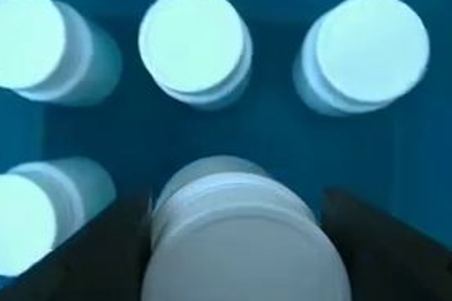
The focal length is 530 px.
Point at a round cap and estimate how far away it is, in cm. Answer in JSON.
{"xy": [373, 39], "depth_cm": 17.0}
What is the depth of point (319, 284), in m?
0.08
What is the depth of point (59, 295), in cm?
6.2
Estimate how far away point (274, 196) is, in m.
0.09
